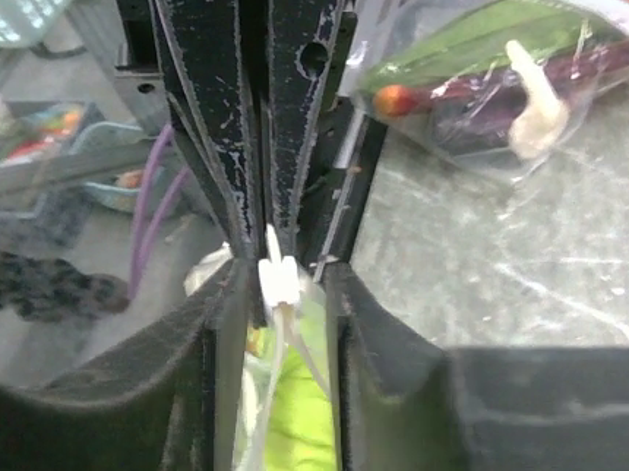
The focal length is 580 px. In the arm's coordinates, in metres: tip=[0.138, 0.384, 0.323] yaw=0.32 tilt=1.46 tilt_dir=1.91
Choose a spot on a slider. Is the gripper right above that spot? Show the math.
Slider: pixel (280, 281)
Where the gripper would land: (308, 287)
Offset right in the image ≈ -0.009 m
Offset up in the image ≈ 0.003 m
Image right, in the arm's axes = (cos(yaw), sin(yaw)) = (cos(0.32), sin(0.32)) = (0.949, 0.315)
Image up, in the arm's axes = (-sin(yaw), cos(yaw)) = (-0.315, 0.949)
Move = offset right · image right + offset up · image up = -0.009 · (0.949, 0.315) + 0.003 · (-0.315, 0.949) = (-0.009, 0.000) m
New position = tip + move = (0.138, 0.384) + (-0.009, 0.000) = (0.129, 0.384) m
Length of the move = √((-0.009)² + 0.000²) = 0.009 m
Lined up (within 0.02 m)? 0.009 < 0.02, so yes
